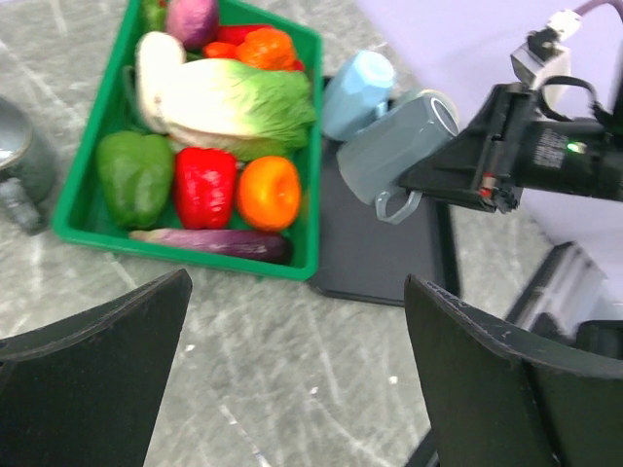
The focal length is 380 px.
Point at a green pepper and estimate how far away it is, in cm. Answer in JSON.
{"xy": [134, 161], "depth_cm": 35.8}
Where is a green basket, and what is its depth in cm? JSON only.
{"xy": [83, 223], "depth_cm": 36.3}
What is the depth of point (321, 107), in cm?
54.0
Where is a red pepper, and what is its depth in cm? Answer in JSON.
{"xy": [206, 172], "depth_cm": 38.6}
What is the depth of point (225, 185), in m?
0.394
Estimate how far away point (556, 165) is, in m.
0.290
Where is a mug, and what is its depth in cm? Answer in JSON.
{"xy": [421, 124], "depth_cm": 34.8}
